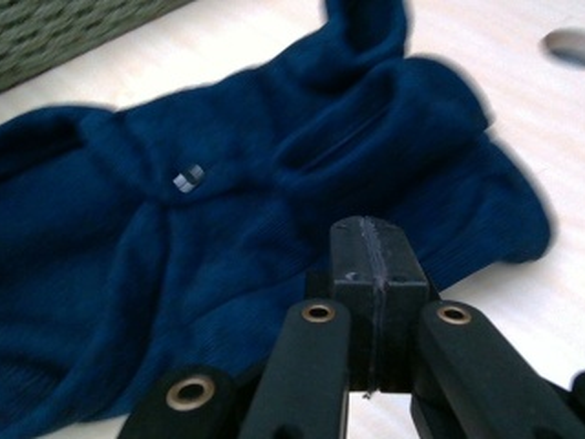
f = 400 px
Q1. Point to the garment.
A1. [212, 227]

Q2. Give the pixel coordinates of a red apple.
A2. Can't see any red apple

